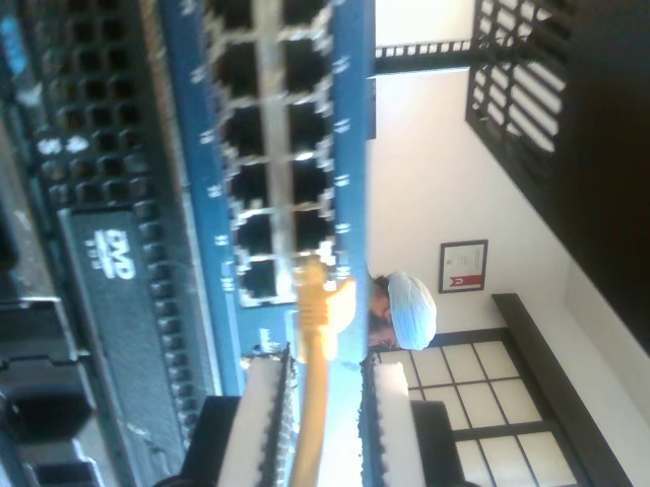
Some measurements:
Estimate, in the real 3D scene, the distance from the surface at (405, 246) to the surface at (489, 283).
approx. 0.80 meters
Depth-wise, the surface at (541, 376) or the surface at (54, 238): which comes first?
the surface at (54, 238)
Which is the closer of the two, the surface at (107, 22) or the surface at (405, 246)?
the surface at (107, 22)
Which sits further from the lens, the surface at (235, 169) or the surface at (489, 283)?
the surface at (489, 283)
Along the viewing direction, how far away is the surface at (438, 359)?
approx. 4.35 meters
how far apart the surface at (235, 169) and the surface at (54, 238)
approx. 0.04 meters
distance from the surface at (438, 359) to the surface at (107, 22)?
approx. 4.39 meters
